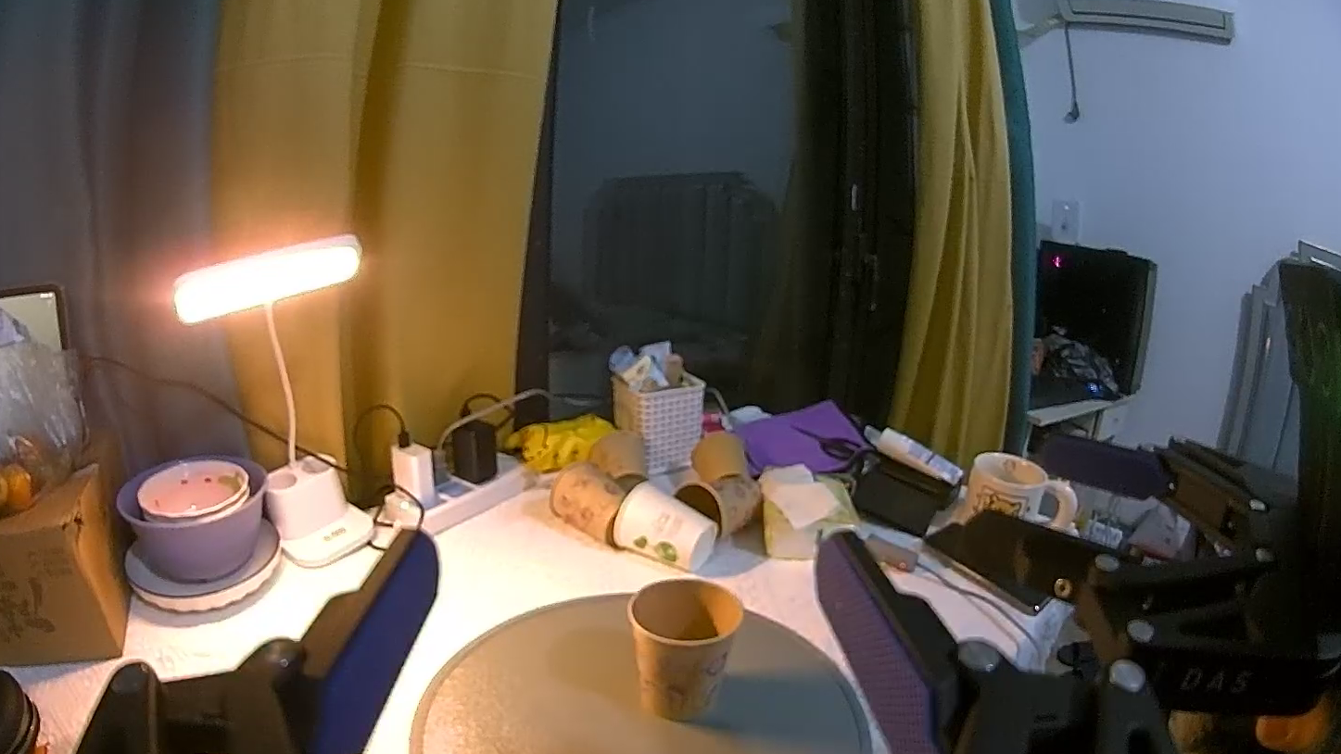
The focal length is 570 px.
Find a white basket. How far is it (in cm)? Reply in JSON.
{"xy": [664, 416], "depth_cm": 73.5}
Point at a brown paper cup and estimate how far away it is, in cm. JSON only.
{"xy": [685, 622], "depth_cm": 37.8}
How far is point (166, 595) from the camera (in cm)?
35.6
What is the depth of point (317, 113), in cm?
42.8
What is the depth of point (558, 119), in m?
0.733
